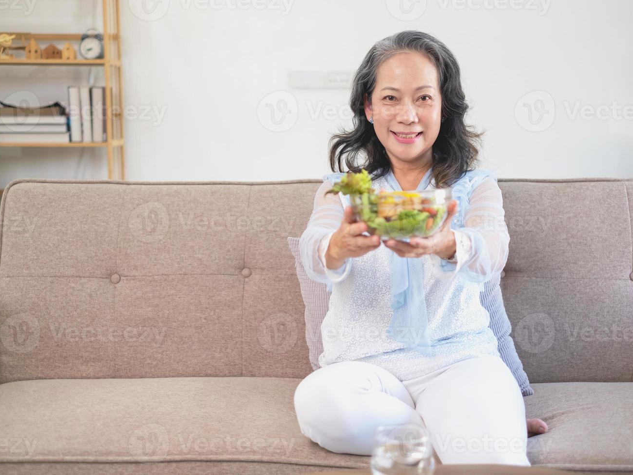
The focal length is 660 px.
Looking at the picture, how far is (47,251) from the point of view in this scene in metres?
1.72

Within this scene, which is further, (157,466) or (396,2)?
(396,2)

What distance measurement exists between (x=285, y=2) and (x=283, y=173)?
3.00ft

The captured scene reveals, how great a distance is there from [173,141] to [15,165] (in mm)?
893

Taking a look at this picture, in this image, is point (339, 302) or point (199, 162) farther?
point (199, 162)

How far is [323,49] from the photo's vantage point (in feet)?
11.7

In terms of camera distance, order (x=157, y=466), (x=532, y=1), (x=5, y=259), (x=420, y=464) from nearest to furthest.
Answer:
1. (x=420, y=464)
2. (x=157, y=466)
3. (x=5, y=259)
4. (x=532, y=1)

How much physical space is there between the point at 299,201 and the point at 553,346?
74cm

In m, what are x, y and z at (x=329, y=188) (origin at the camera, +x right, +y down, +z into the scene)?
(0.03, -0.12, 1.59)

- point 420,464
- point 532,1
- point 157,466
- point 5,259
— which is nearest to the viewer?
point 420,464

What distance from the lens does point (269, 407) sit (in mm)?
1436

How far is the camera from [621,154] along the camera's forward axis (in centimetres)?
359

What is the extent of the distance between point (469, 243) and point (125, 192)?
0.98m

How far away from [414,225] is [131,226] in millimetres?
934

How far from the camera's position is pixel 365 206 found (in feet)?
3.60

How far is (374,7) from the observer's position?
11.6ft

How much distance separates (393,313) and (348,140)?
506 millimetres

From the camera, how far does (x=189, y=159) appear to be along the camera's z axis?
366 centimetres

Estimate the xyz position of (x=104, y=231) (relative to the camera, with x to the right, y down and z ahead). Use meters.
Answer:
(-0.56, -0.01, 1.74)

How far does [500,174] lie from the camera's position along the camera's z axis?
364cm

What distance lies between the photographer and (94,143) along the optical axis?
3422mm

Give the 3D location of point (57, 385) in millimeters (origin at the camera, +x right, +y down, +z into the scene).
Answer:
(-625, 358, 1591)

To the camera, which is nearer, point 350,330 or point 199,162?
point 350,330
